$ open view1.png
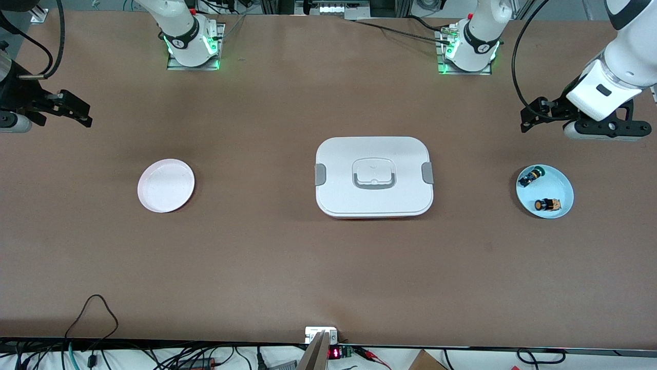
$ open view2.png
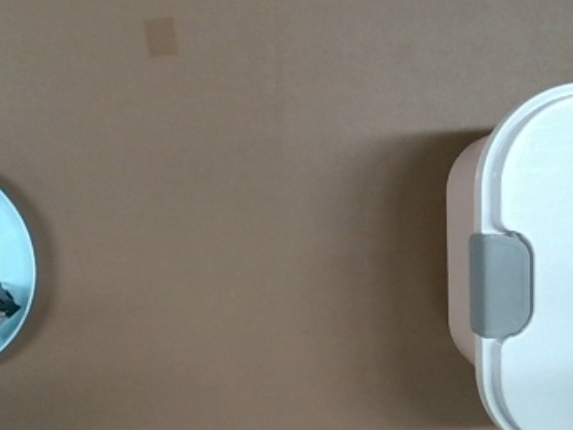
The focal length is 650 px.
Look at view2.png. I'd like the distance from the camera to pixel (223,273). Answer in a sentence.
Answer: The scene depth at pixel (223,273) is 53.9 centimetres.
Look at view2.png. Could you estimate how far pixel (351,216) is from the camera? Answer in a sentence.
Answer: The scene depth at pixel (351,216) is 54.8 centimetres.
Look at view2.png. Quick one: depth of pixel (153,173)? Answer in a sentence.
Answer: The range from the camera to pixel (153,173) is 52.8 centimetres.
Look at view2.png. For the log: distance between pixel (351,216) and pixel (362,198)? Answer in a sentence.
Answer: The distance separating pixel (351,216) and pixel (362,198) is roughly 1.8 centimetres.
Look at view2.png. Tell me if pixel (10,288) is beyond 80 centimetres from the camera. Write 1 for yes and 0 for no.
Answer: 0
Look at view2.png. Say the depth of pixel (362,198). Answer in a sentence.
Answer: Pixel (362,198) sits 54.8 centimetres from the camera.
